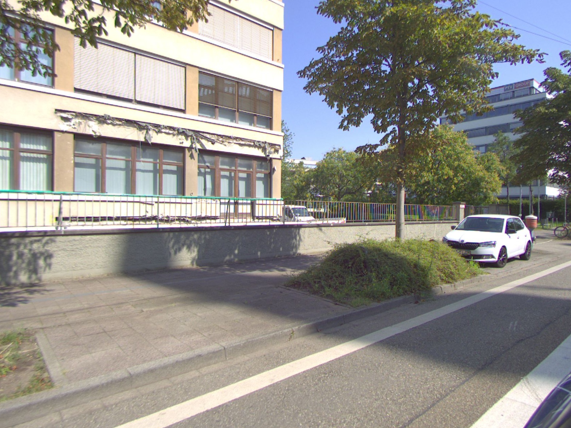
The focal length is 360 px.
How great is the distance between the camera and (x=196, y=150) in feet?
61.2

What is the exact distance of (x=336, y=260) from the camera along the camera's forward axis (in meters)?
7.41

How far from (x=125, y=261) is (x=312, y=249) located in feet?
19.4

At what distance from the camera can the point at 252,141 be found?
829 inches

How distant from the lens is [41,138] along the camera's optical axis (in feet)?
48.4

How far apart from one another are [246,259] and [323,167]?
2904cm

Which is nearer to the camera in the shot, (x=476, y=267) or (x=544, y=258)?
(x=476, y=267)

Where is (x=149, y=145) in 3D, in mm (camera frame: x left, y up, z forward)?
(6792, 3280, 17818)

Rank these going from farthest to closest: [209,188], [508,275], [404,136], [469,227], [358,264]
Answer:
1. [209,188]
2. [469,227]
3. [508,275]
4. [404,136]
5. [358,264]

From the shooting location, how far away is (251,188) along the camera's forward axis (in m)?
21.5

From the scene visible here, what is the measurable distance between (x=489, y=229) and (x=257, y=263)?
7026mm

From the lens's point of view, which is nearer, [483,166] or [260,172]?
[260,172]

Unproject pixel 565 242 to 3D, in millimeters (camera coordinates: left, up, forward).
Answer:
(-14148, -1360, 18423)

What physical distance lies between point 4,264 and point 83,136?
10595 millimetres

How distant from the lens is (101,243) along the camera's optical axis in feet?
25.0

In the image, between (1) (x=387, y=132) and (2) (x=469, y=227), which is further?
(2) (x=469, y=227)

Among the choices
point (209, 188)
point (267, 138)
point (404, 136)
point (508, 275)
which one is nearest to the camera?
point (404, 136)

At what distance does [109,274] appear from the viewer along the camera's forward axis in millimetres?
7666

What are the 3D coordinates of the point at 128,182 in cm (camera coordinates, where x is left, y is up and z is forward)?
(759, 147, 1713)

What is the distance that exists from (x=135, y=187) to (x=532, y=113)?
2156cm

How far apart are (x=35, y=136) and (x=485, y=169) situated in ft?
89.9

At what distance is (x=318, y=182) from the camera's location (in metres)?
40.5

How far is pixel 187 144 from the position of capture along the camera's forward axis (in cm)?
1851
